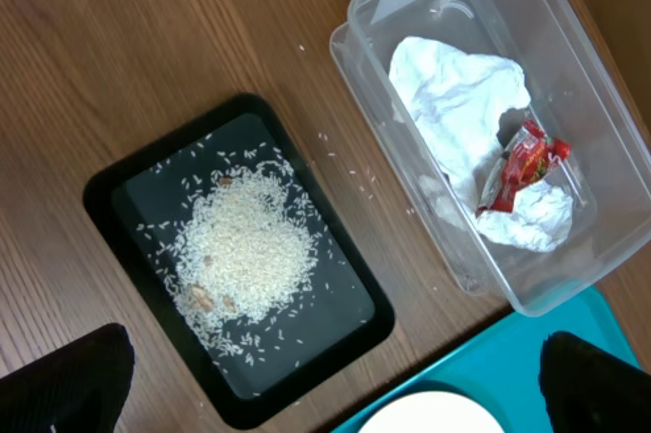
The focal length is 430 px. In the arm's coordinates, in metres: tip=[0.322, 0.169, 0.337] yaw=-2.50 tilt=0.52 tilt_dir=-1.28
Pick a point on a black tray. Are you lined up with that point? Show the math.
Black tray: at (136, 191)
Spot straight below the gripper: (273, 242)
Offset right in the picture ≈ -0.131 m
Offset up in the picture ≈ 0.049 m
Picture right, in the arm's axes = (cos(yaw), sin(yaw)) = (cos(-2.50), sin(-2.50)) = (-0.801, -0.598)
Picture up, in the arm's axes = (-sin(yaw), cos(yaw)) = (0.598, -0.801)
Move = offset right * picture right + offset up * picture up = -0.131 * (-0.801, -0.598) + 0.049 * (0.598, -0.801) = (0.134, 0.039) m
Target = tip + move = (0.322, 0.169) + (0.134, 0.039) = (0.456, 0.208) m
Length of the move = sqrt(0.134^2 + 0.039^2) = 0.140 m
Lined up (within 0.02 m)? 0.140 >= 0.02, so no
